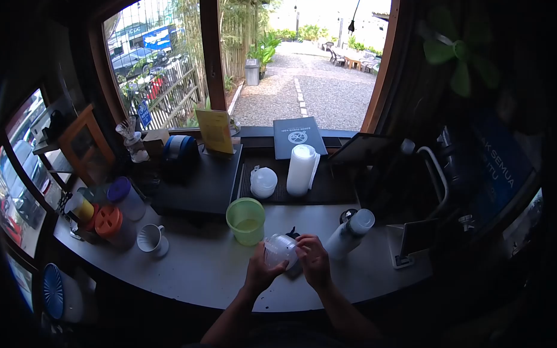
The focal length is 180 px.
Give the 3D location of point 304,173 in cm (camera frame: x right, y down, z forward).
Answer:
(9.9, -0.3, 69.7)

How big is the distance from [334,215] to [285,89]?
3837 millimetres

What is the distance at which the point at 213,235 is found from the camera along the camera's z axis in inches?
24.79

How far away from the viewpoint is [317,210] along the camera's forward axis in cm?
86.4

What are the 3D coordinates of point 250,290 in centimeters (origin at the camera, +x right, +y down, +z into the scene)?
(-6.4, 27.1, 36.2)

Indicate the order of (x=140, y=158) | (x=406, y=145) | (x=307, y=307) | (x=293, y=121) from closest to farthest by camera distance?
(x=307, y=307)
(x=406, y=145)
(x=140, y=158)
(x=293, y=121)

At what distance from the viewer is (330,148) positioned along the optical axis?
2.947ft

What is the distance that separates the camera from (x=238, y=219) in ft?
2.183

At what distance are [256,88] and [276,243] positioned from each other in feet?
13.968

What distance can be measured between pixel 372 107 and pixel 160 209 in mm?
1074

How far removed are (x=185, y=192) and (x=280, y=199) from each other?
408 millimetres

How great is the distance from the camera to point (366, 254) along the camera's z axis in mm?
594

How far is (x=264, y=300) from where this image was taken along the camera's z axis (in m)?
0.488

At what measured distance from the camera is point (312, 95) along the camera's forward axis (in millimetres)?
3931

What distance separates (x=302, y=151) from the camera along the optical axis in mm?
650

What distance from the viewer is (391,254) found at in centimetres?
58.0

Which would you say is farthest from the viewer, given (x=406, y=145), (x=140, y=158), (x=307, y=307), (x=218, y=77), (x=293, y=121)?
(x=293, y=121)

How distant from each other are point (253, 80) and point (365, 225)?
14.124 ft

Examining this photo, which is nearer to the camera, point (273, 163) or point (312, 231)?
point (312, 231)

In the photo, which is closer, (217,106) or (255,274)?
(255,274)

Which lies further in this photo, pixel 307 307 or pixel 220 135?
pixel 220 135

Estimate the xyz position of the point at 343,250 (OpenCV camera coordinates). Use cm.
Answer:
(20.6, 24.2, 52.1)

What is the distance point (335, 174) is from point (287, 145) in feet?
0.885
